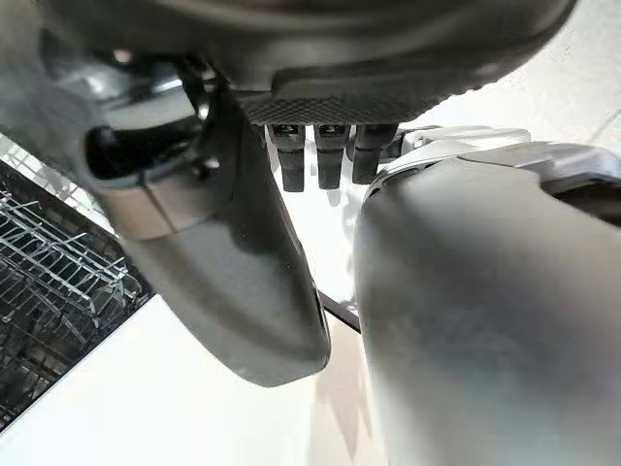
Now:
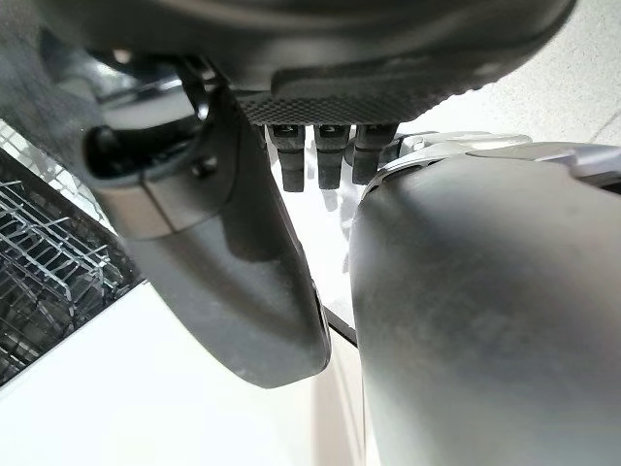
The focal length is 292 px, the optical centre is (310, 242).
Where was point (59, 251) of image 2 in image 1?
[79, 266]
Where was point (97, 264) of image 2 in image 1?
[116, 276]
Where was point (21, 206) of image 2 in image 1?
[40, 225]
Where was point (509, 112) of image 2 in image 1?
[511, 106]
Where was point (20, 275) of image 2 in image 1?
[44, 291]
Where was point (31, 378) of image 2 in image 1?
[63, 390]
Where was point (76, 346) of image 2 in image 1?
[101, 357]
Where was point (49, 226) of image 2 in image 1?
[68, 243]
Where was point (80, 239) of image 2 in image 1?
[97, 253]
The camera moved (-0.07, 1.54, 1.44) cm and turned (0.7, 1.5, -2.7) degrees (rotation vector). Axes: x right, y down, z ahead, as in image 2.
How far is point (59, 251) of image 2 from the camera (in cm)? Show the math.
Match in image 1: (79, 266)
Lens distortion: small
With the camera's turn undone = (79, 266) rotated by (-0.7, -1.5, 2.7) degrees = (65, 259)
Parallax in y = 259 - 251 = 8 px, too small to triangulate
Depth: about 54.3 cm
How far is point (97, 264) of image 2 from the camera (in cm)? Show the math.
Match in image 1: (116, 276)
Lens distortion: small
With the camera's turn undone = (116, 276) rotated by (-0.7, -1.5, 2.7) degrees = (103, 271)
Parallax in y = 271 - 264 = 7 px, too small to triangulate
Depth: about 56.1 cm
